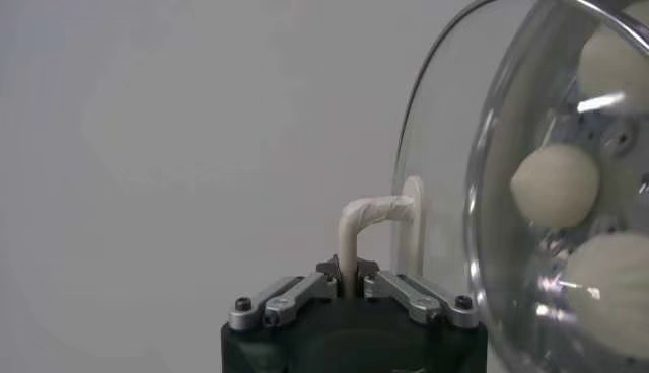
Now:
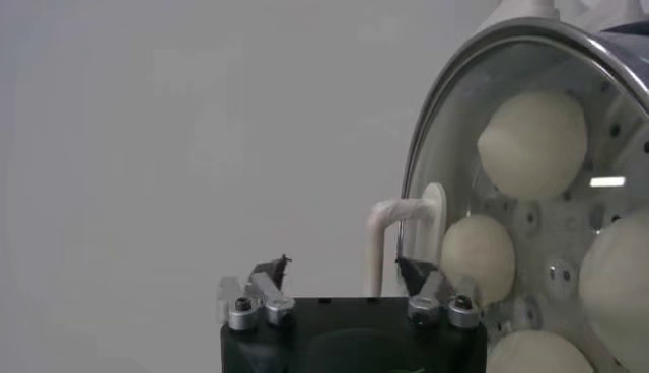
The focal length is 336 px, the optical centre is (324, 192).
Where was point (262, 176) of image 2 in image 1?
[323, 126]
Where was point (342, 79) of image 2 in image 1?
[409, 41]
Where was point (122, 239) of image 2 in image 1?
[188, 169]
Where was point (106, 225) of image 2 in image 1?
[176, 155]
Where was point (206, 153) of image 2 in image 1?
[273, 98]
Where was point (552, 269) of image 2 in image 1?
[642, 186]
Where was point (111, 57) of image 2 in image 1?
[194, 0]
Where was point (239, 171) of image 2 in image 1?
[302, 119]
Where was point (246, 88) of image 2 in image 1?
[316, 41]
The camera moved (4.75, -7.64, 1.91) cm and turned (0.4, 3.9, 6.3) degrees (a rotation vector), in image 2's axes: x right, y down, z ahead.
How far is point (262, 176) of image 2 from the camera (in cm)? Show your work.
In image 1: (323, 126)
Lens distortion: small
Corrected for the turn = (323, 126) rotated by (-0.4, -3.9, -6.3) degrees = (293, 130)
Disparity in y = 130 - 176 = -46 px
Pixels from centre = 130 - 192 = -62 px
Depth = (focal length * move down - pixels from centre * move ahead) / disparity = (336 * (-7.64) - (-62) * 1.91) / (-46) = (-2567.04 - (-118.42)) / (-46) = -2448.62 / (-46) = 53.2 cm
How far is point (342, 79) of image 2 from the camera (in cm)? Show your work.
In image 1: (409, 41)
Lens distortion: small
Corrected for the turn = (409, 41) rotated by (-0.4, -3.9, -6.3) degrees = (368, 39)
Disparity in y = 39 - 79 = -40 px
Pixels from centre = 39 - 192 = -153 px
Depth = (focal length * move down - pixels from centre * move ahead) / disparity = (336 * (-7.64) - (-153) * 1.91) / (-40) = (-2567.04 - (-292.23)) / (-40) = -2274.81 / (-40) = 56.9 cm
